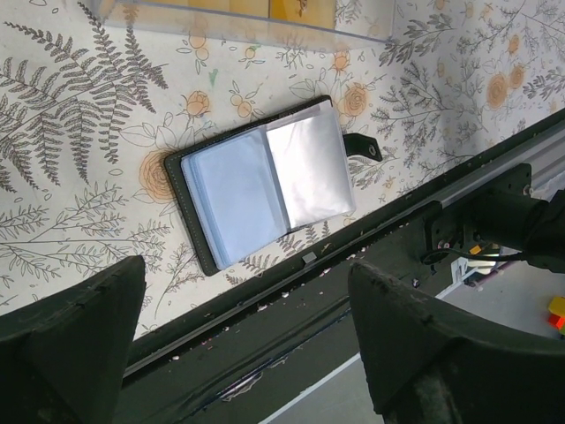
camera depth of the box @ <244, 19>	27.3 cm
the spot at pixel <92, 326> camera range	9.6 cm
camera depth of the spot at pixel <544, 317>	68.2 cm
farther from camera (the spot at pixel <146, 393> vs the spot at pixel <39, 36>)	the spot at pixel <146, 393>
